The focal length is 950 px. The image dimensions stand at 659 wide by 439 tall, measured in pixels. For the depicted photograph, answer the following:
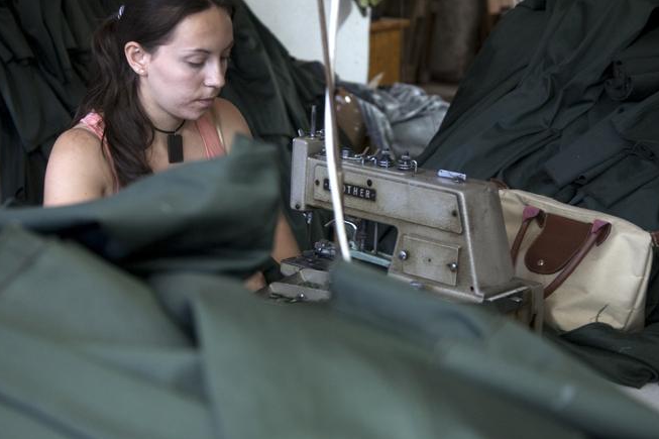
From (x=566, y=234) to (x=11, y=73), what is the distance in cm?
200

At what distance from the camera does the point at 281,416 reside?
25.8 inches

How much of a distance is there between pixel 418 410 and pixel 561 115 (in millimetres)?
2136

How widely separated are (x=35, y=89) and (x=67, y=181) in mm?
1347

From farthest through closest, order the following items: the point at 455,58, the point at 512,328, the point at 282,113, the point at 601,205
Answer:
the point at 455,58 > the point at 282,113 > the point at 601,205 > the point at 512,328

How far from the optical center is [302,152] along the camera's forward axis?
6.80 ft

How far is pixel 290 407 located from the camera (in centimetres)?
66

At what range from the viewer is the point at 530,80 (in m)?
2.81

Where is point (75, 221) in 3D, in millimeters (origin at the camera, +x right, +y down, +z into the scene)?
(-224, 2, 833)

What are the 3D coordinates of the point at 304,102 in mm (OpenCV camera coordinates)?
(-109, -504, 4088)

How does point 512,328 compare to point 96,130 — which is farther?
point 96,130

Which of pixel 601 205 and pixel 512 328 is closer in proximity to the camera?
pixel 512 328

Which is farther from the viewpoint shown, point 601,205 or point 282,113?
point 282,113

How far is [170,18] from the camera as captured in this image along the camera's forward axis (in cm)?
205

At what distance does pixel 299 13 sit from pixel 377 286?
4254 mm

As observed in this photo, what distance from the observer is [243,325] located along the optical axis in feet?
2.33

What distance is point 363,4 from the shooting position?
5.14 m

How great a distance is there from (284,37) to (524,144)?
2.56 m

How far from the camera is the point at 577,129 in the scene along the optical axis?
262 centimetres

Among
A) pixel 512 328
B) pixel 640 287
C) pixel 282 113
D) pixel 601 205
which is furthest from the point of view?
pixel 282 113

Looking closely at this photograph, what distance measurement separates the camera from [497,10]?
325 inches

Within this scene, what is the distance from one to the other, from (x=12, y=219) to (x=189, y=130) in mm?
1503

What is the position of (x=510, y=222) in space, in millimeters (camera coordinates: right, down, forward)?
(411, 6, 2195)
